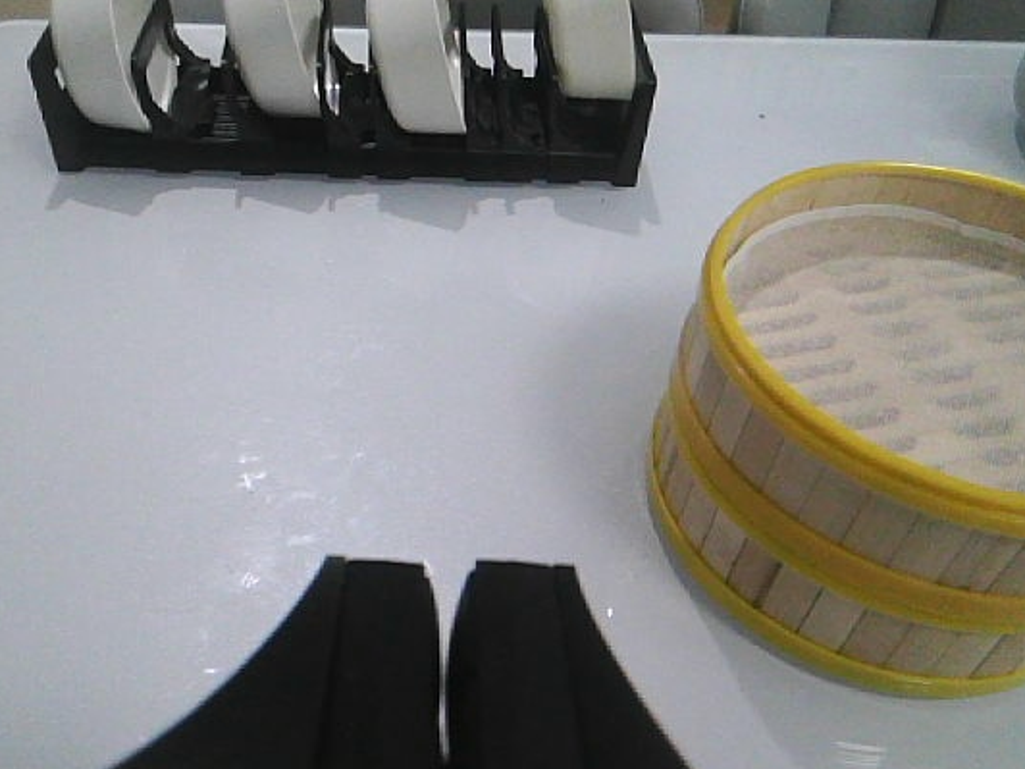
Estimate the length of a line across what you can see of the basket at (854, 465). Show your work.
Actual span ≈ 23.1 cm
Edge pixels: (854, 164), (854, 681)
Span in the image = 681 − 164 = 517 px
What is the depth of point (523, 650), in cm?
9.6
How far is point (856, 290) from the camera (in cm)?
45.4
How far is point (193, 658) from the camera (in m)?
0.41
